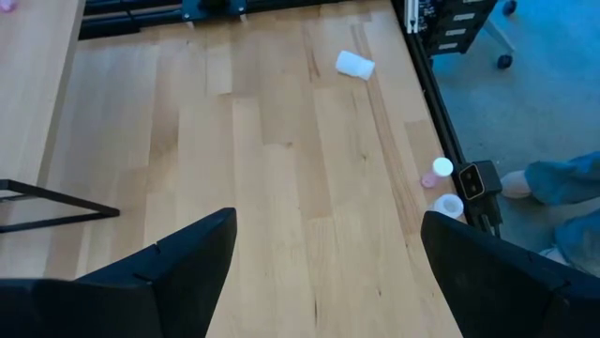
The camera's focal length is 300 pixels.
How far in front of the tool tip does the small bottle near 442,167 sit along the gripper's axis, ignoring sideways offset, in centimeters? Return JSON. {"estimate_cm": 28.4}
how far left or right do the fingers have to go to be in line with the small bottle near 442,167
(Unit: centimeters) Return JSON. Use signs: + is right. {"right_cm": 17.5}
